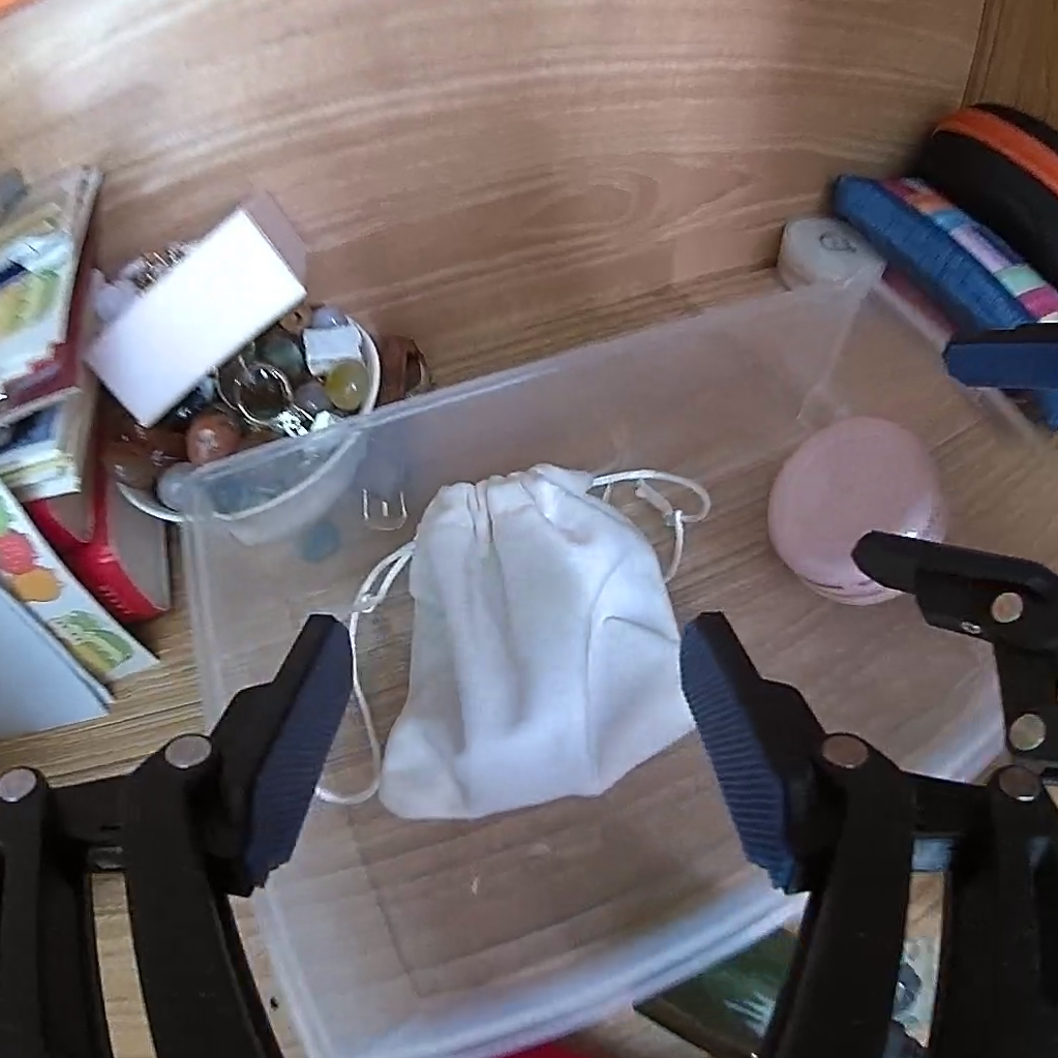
Out of the wooden tabletop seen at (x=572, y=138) and the white drawstring pouch, which is closer in? white drawstring pouch
need width of the white drawstring pouch
(Unit: meters) 0.077
Tell me the distance from the viewpoint to the white box. (Unit: meters) 0.171
